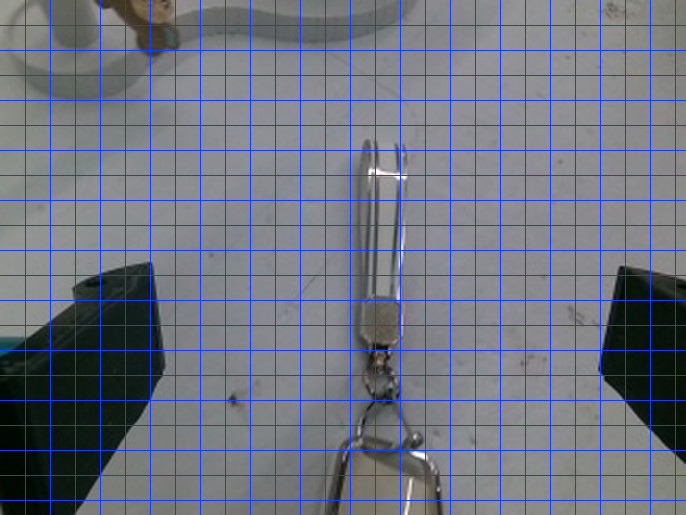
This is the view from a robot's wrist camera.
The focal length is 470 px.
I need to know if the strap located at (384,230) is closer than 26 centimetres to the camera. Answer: yes
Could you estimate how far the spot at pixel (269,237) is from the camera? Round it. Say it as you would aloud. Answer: nineteen centimetres
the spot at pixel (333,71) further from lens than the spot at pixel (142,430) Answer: yes
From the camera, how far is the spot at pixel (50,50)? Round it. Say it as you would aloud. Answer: twenty centimetres
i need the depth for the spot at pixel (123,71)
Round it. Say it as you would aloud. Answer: twenty-one centimetres
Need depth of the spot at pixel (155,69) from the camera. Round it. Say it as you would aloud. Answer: twenty-two centimetres
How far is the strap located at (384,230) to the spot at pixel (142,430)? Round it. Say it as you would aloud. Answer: eleven centimetres
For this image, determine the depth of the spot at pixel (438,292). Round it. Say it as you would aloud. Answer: twenty centimetres
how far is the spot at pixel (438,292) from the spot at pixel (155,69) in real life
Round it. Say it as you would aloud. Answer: seventeen centimetres
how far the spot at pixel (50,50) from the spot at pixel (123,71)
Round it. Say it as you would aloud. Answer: three centimetres
